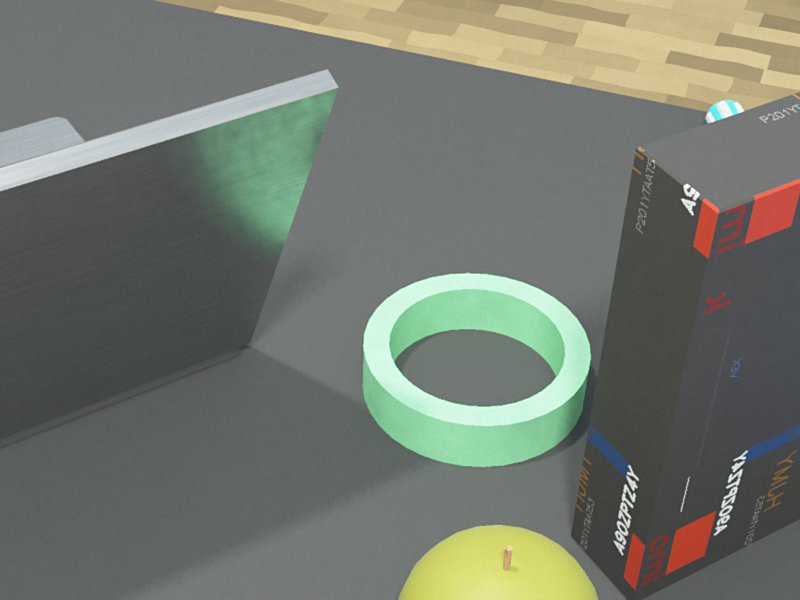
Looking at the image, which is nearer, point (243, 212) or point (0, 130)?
point (243, 212)

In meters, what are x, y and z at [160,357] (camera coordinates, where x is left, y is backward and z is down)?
(0.100, -0.601, 0.024)

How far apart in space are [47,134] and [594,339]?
0.307 metres

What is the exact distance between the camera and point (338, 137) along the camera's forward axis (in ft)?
2.556

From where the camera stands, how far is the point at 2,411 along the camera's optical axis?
566 millimetres

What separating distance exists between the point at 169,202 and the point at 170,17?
412 millimetres

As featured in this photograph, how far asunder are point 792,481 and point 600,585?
8.5 cm

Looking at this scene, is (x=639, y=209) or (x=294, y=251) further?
(x=294, y=251)

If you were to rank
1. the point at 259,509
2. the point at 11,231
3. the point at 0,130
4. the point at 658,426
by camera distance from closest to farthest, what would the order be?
the point at 11,231
the point at 658,426
the point at 259,509
the point at 0,130

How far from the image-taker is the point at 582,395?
611mm

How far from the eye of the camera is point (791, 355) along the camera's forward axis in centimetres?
49.7

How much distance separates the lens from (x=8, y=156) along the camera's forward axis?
0.734 meters

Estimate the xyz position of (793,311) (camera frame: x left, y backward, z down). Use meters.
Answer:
(-0.132, -0.480, 0.004)

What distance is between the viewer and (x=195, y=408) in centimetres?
61.6

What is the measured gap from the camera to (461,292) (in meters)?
0.647

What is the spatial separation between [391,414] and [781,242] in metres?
0.203

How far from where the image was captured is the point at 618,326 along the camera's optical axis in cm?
49.0

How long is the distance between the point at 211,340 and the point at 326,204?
14.2cm

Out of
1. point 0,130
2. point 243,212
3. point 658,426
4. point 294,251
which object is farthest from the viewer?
point 0,130

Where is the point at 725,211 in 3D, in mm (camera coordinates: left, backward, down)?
(-97, -425, -26)

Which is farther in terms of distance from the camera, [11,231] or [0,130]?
[0,130]

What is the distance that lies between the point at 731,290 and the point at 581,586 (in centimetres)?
11.1

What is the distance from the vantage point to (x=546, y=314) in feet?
2.082
